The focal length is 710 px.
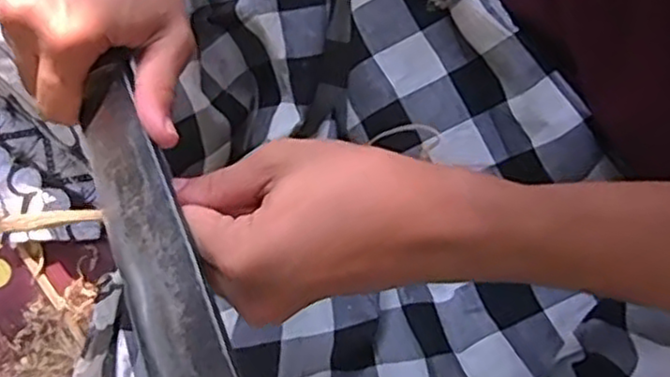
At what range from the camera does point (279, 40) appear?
41.8cm

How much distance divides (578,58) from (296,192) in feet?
0.582

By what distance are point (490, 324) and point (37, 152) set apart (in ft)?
1.198

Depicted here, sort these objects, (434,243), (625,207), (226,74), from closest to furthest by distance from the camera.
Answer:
(434,243) < (625,207) < (226,74)

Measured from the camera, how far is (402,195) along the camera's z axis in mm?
272

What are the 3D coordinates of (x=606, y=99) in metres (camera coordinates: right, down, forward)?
(0.133, -0.044, 0.368)

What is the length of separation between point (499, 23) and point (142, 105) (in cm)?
18.9

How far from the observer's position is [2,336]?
1.655 feet

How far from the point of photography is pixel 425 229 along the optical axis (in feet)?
0.892

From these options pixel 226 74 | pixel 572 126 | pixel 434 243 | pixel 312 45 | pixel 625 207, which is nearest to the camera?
pixel 434 243

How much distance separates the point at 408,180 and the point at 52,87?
0.513ft

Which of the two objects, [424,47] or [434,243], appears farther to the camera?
[424,47]

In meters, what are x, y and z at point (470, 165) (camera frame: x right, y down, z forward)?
(0.077, -0.014, 0.419)

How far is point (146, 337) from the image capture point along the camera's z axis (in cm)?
27.0

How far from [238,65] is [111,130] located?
0.595ft

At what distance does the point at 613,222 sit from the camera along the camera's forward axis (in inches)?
11.73

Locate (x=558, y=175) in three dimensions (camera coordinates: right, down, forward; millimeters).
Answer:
(117, -7, 393)

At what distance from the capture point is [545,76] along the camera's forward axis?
14.75 inches

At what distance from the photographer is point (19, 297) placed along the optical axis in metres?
0.512

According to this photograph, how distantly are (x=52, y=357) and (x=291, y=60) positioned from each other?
287 mm

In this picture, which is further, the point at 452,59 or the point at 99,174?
the point at 452,59

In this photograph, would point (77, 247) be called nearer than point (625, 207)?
No

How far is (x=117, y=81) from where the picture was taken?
0.305 m
